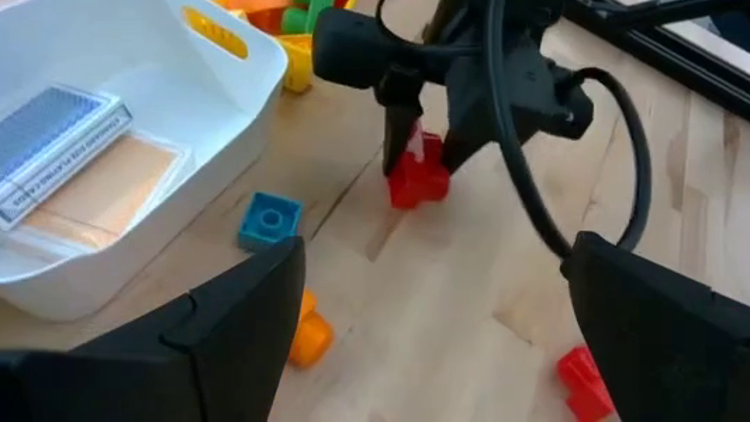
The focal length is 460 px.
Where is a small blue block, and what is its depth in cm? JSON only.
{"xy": [270, 220], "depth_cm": 29.0}
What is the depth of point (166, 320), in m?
0.07
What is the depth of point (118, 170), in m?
0.27
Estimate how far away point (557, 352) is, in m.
0.31
